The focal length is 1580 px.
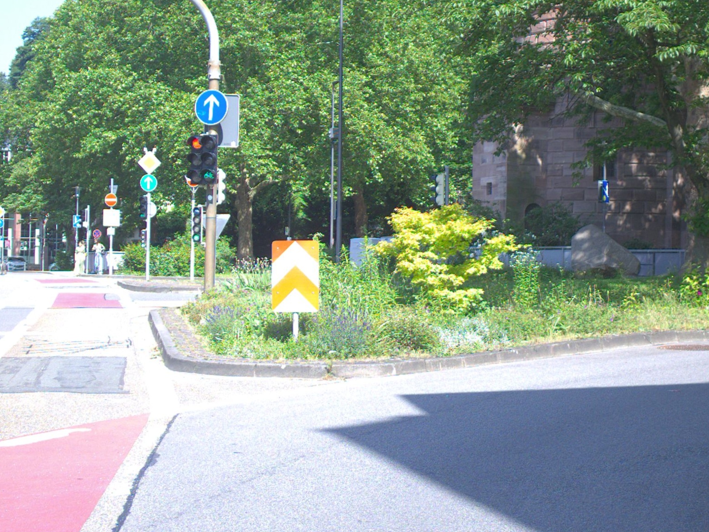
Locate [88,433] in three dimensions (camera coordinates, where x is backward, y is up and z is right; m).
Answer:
(-11.82, -1.25, -2.00)

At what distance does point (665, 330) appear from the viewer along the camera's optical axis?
65.5 feet

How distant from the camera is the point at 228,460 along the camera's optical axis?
10.6 meters

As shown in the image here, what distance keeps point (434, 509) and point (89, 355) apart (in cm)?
1103

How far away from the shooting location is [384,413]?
12856 millimetres

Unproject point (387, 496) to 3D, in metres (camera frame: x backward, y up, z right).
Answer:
(-9.13, -1.33, 0.19)

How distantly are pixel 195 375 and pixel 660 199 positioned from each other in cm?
4638

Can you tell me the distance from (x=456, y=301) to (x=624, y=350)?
2.25 metres

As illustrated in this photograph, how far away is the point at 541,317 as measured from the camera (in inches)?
755

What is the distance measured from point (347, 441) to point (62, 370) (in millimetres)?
6494

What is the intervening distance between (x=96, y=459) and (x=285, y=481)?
154cm

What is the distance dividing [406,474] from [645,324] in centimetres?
1074

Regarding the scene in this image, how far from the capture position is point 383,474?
9.86m

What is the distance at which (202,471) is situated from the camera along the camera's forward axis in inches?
391

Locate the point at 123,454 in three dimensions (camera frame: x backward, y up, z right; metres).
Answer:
(-10.86, -1.30, -1.59)

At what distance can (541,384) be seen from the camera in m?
15.3

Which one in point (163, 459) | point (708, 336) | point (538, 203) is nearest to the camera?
point (163, 459)

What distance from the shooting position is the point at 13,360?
721 inches

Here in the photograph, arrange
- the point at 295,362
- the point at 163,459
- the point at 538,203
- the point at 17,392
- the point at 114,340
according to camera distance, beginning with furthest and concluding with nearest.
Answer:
the point at 538,203
the point at 114,340
the point at 295,362
the point at 17,392
the point at 163,459

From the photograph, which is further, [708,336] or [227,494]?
[708,336]

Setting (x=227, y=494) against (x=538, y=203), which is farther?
(x=538, y=203)

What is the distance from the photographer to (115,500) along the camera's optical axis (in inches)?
352

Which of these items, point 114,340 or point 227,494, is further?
point 114,340
